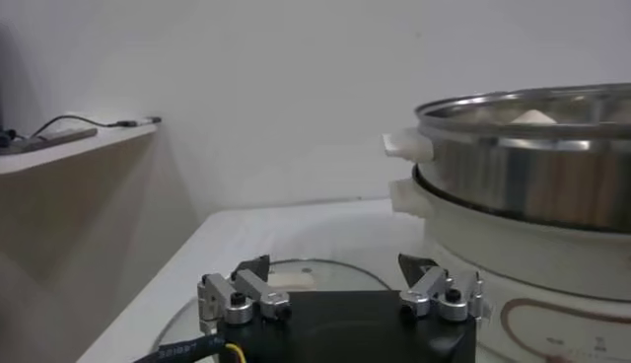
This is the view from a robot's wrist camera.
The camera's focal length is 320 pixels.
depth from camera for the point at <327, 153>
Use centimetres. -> 68.5 centimeters, roughly.
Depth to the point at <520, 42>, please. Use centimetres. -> I'd say 58.6 centimeters.
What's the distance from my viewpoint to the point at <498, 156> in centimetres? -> Estimated at 24.3 centimeters.
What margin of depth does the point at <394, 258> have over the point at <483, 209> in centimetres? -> Around 21.5 centimeters, I think.
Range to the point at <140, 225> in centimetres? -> Roughly 77.3 centimeters from the viewpoint.
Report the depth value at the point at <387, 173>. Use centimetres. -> Its depth is about 69.1 centimeters.
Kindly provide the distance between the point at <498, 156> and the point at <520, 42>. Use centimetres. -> About 47.8 centimeters.
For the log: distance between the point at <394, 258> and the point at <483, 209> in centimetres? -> Roughly 23.4 centimeters in a straight line.
